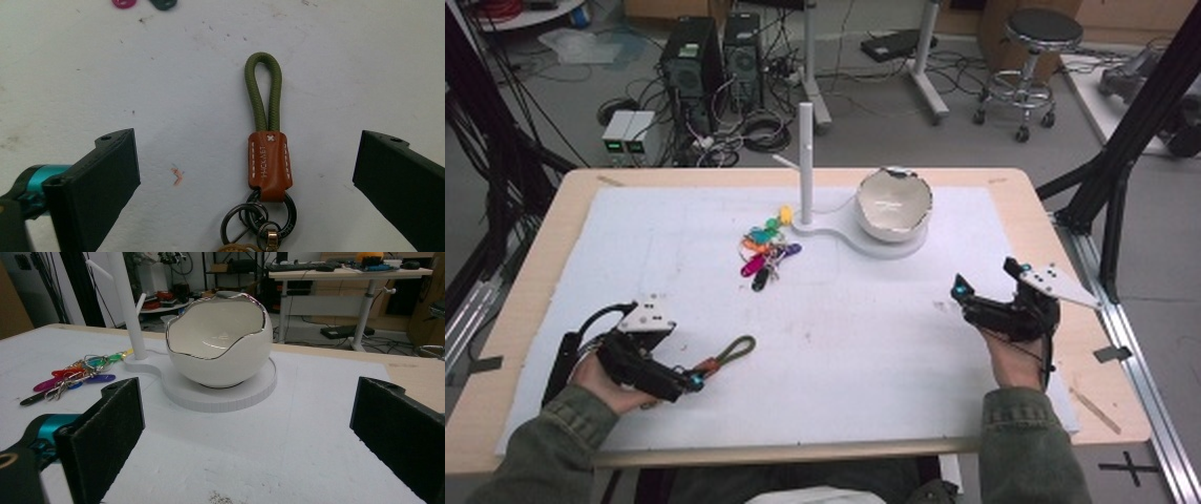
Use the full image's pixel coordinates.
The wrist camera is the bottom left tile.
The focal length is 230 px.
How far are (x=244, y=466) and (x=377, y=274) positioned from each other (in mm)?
1266

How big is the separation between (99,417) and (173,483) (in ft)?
0.501

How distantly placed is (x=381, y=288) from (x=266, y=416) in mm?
1946

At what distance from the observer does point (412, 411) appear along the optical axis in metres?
0.069

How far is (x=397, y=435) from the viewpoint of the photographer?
0.074m

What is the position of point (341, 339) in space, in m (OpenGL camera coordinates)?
(1.038, 0.337, -1.961)

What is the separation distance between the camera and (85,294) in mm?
1144

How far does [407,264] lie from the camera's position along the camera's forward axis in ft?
3.608

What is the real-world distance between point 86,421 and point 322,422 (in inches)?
9.48

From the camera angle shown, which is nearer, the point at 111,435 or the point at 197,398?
the point at 111,435

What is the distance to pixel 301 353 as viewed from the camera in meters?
0.423

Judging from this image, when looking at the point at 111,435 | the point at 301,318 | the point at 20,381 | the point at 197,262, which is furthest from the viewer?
the point at 197,262

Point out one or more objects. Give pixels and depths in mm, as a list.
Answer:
- white egg-shaped bowl (221, 338): 319 mm

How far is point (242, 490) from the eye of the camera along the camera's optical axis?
188 millimetres

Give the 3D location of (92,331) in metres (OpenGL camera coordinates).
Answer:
(-0.333, 0.122, -0.585)

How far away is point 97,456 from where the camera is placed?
6.5cm

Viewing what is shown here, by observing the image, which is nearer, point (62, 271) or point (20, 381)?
point (20, 381)

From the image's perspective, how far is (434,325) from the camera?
5.037ft
